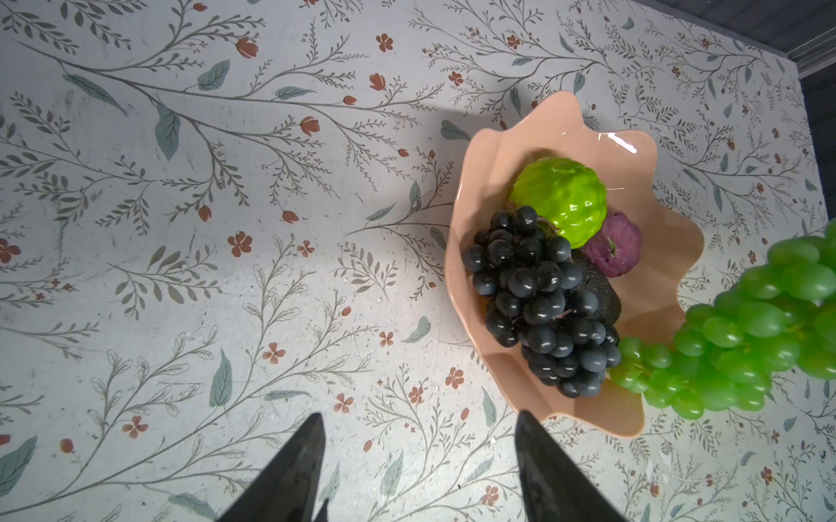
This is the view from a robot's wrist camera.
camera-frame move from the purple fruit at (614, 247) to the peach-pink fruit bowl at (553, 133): 45 mm to the left, 94 mm up and 13 mm forward
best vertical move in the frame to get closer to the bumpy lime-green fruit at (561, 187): up
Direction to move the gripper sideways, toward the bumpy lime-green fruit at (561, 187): right.
